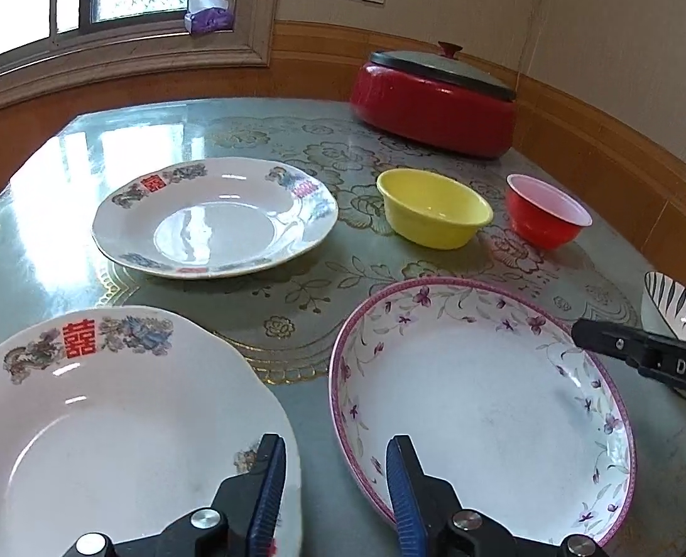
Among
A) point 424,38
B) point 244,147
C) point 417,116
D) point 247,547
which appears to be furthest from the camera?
point 424,38

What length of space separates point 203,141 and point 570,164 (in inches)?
56.53

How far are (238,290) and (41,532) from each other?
0.210 meters

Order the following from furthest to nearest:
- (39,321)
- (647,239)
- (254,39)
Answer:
(254,39) → (647,239) → (39,321)

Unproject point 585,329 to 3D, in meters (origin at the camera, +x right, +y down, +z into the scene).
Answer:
(0.151, 0.026, 0.204)

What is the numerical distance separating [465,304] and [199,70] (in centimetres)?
135.1

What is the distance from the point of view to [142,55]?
1.087 m

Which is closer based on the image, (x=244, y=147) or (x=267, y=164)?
(x=267, y=164)

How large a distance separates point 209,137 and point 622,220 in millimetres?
1355

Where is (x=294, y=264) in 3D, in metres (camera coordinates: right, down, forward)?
(-0.039, -0.012, 0.312)

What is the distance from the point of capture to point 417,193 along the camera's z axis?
16.21 inches

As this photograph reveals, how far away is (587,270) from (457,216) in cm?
18.9

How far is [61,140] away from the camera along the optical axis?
52.8cm

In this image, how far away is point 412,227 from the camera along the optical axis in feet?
1.139

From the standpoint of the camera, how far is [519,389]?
0.237 metres

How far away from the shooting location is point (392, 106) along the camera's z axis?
620 mm

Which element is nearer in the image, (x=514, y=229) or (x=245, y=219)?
(x=245, y=219)

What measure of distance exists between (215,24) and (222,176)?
114.2cm

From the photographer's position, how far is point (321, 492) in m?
0.170

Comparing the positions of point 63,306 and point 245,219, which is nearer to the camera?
point 63,306

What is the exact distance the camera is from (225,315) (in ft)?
0.841

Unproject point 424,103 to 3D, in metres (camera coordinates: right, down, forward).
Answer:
(0.136, -0.301, 0.597)

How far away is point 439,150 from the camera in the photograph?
2.143 feet
